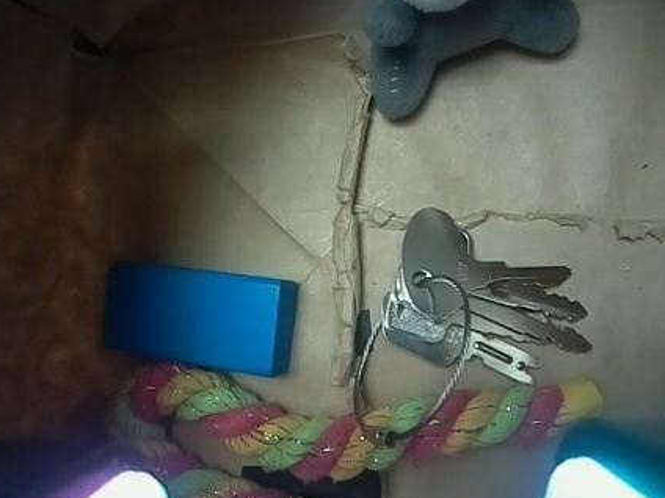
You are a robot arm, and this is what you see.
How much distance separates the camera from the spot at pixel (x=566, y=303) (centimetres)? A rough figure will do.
15
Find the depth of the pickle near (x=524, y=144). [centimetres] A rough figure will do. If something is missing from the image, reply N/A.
N/A
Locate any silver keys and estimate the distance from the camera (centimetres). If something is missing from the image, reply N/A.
(x=476, y=309), 15 cm
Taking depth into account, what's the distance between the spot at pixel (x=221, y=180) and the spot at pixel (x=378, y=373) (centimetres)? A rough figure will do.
8
